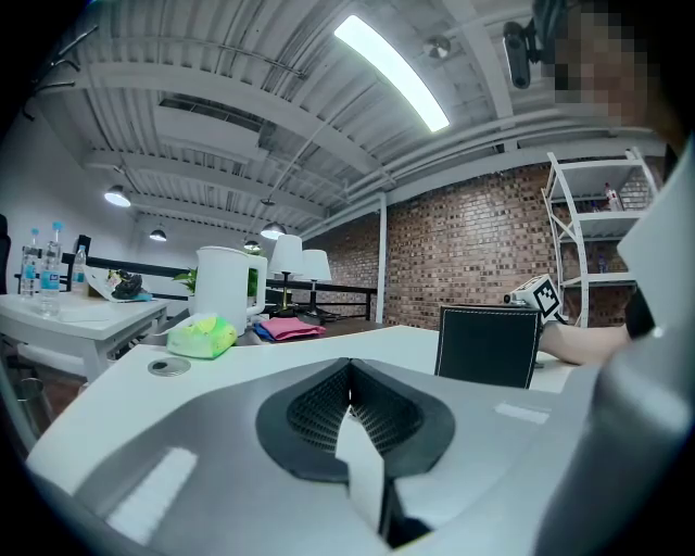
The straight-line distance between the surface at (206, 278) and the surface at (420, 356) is 0.5 m.
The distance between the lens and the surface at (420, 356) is 0.3 m.
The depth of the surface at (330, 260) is 3.6 m.
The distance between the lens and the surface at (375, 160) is 2.2 m.
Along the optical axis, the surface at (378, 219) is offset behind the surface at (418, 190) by 0.6 m.
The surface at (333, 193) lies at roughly 3.0 m from the camera.
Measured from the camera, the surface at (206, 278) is 0.3 m away.
